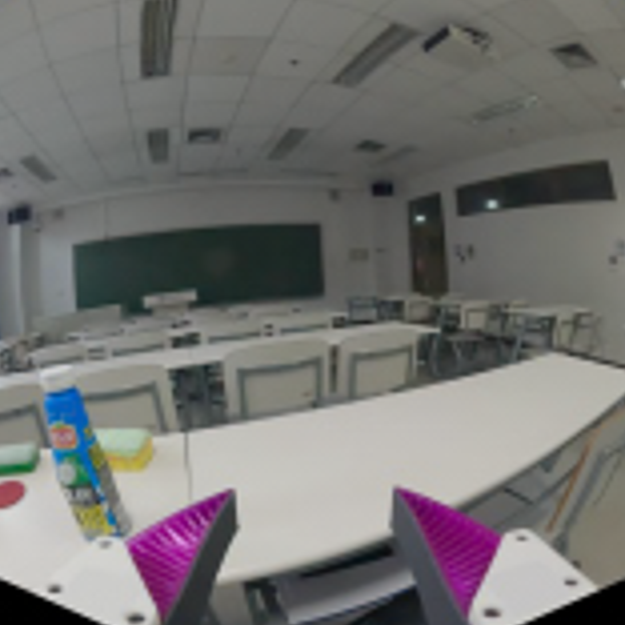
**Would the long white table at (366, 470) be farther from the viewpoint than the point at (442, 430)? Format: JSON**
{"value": false}

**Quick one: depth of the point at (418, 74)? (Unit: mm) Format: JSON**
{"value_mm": 2705}

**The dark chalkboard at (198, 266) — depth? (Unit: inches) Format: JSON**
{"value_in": 245.3}

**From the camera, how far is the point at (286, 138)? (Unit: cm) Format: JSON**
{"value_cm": 446.9}

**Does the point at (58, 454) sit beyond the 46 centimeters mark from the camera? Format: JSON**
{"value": false}

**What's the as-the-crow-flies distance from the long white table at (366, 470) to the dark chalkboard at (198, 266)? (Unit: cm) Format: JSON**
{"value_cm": 625.2}

